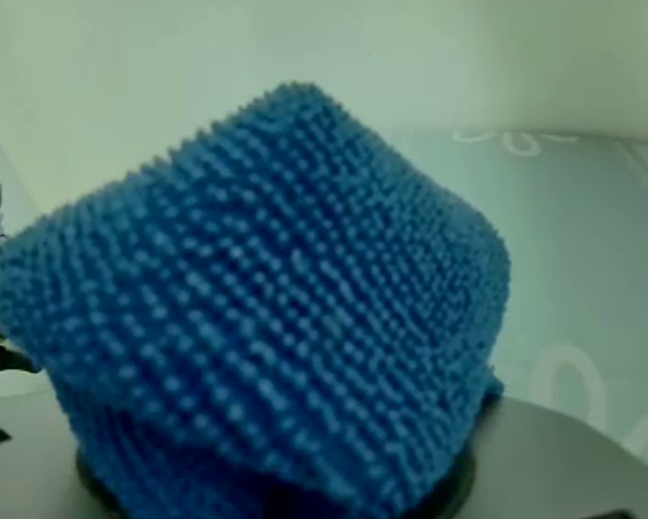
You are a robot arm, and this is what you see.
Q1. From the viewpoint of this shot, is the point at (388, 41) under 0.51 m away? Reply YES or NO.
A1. YES.

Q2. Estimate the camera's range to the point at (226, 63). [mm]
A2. 373 mm.

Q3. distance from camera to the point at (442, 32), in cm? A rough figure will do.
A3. 25 cm.

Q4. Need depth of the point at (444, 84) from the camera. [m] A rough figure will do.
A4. 0.29 m.

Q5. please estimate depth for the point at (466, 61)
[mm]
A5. 259 mm.

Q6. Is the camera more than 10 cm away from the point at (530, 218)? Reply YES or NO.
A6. YES.

